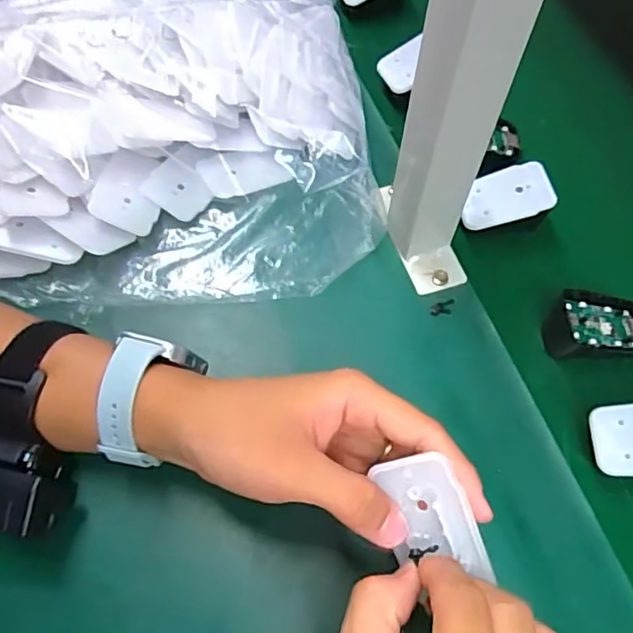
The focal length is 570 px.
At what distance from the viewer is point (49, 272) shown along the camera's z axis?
41.7 centimetres

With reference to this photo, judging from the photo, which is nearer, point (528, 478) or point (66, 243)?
point (528, 478)

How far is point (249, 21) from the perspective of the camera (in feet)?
1.460

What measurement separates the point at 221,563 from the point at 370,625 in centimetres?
13.6

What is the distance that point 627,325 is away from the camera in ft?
1.269

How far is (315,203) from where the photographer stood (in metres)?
0.444

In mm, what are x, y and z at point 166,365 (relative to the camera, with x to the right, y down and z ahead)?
(-76, 25, 303)

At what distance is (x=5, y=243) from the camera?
405 millimetres

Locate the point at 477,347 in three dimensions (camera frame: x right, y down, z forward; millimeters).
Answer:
(113, 21, 391)

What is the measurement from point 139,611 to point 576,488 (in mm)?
261

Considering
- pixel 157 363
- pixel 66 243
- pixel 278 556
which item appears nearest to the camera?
pixel 157 363

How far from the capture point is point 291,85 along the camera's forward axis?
0.438 metres

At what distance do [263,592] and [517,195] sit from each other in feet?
1.039

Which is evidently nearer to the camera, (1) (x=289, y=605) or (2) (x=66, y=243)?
(1) (x=289, y=605)

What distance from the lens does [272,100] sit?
44.6 centimetres

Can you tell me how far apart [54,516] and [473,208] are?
33.3cm

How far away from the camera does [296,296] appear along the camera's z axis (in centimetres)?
40.8

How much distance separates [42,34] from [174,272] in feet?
0.591

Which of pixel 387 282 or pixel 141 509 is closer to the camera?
pixel 141 509

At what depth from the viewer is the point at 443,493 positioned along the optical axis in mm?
249

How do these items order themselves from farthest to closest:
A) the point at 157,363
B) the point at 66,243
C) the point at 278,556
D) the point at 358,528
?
the point at 66,243, the point at 278,556, the point at 157,363, the point at 358,528

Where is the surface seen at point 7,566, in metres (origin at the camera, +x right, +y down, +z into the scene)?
(-0.169, 0.137, 0.335)

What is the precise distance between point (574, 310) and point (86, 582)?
0.341m
